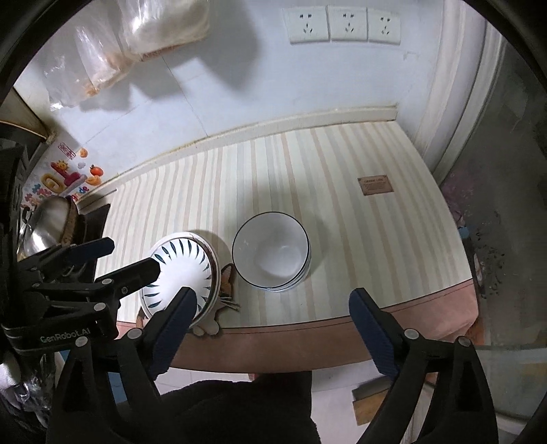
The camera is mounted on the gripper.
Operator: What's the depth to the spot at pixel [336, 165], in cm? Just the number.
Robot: 45.7
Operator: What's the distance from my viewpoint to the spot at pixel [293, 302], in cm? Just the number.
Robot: 35.9
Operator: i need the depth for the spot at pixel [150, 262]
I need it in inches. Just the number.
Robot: 5.5
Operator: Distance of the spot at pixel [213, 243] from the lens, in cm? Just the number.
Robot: 43.8
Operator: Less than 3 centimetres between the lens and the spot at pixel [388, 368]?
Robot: no
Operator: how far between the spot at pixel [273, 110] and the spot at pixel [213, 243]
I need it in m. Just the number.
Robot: 0.363
